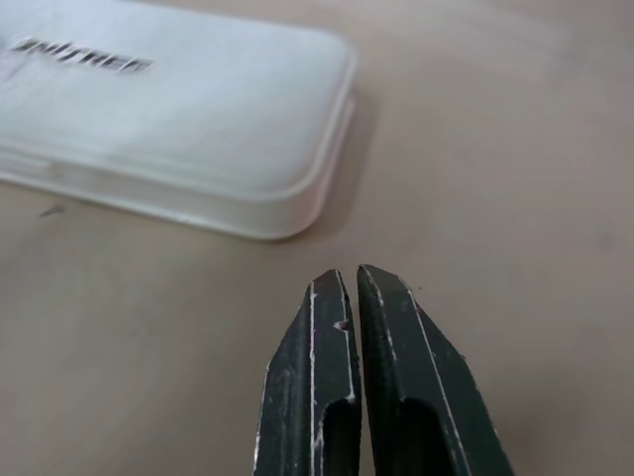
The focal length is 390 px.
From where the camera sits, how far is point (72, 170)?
118 millimetres

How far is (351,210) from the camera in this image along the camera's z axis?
0.132 m

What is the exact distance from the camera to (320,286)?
82mm

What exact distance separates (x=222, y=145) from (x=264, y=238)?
1.23 inches

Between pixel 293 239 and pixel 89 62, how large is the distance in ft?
0.323

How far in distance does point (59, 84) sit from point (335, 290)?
12.2 cm

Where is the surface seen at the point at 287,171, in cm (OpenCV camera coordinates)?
(-0.7, -1.9, 11.5)

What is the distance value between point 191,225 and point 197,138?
0.027 m

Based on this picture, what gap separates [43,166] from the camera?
120 millimetres

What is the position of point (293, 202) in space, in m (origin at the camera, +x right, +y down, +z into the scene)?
(-0.005, -0.010, 0.115)

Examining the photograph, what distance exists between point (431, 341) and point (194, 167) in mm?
82

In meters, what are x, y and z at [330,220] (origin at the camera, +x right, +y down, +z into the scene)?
(0.006, -0.006, 0.129)

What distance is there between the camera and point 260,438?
0.189 feet

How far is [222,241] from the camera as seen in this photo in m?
0.121

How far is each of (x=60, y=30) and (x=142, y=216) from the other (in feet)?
0.288

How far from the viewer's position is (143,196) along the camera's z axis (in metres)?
0.120

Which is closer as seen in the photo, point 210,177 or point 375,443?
point 375,443

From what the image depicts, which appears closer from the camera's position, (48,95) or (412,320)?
(412,320)

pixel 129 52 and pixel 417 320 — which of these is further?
pixel 129 52

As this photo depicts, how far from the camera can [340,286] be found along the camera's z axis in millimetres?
82

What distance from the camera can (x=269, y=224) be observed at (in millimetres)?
119
